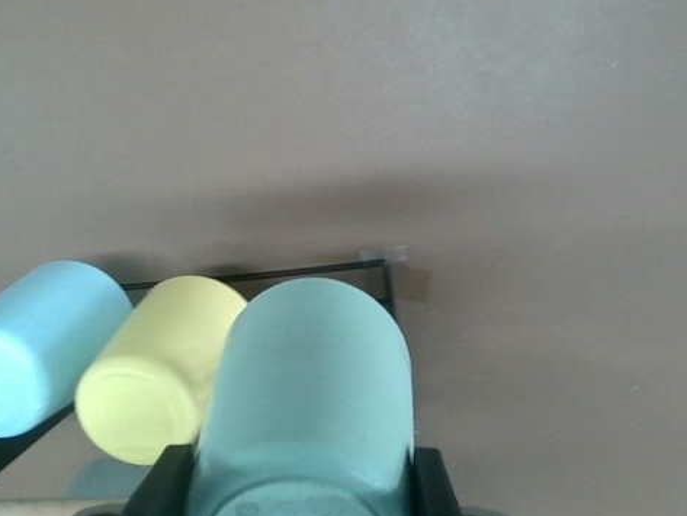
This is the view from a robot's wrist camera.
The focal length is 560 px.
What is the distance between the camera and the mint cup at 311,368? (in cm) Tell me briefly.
Looking through the camera, the mint cup at 311,368 is about 15.6 cm away.

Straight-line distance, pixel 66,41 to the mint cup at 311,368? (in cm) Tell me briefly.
distance from pixel 66,41 to the mint cup at 311,368 is roughly 32.2 cm

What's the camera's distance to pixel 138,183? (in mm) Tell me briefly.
From where the picture was taken, pixel 138,183 is about 386 mm away.

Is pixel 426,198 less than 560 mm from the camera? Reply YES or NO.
YES

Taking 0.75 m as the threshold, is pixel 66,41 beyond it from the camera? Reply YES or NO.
NO

